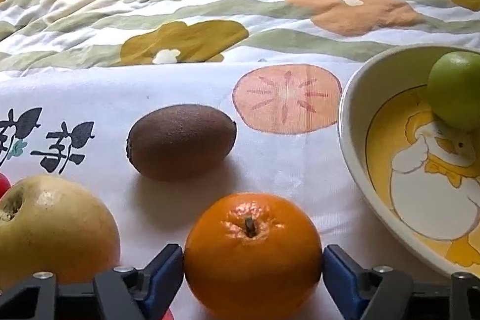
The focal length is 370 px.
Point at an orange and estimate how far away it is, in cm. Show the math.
Location: (254, 249)
Edge pixels: (184, 259), (321, 259)
Apparent size = 321 − 184 = 137 px
Real size ≈ 4.9 cm
Distance from the camera = focal length × real size / apparent size = 370 × 4.9 / 137 = 13.2 cm
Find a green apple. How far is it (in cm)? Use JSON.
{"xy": [463, 88], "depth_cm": 20.5}
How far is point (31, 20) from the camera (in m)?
0.85
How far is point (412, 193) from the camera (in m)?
0.20
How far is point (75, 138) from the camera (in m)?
0.26
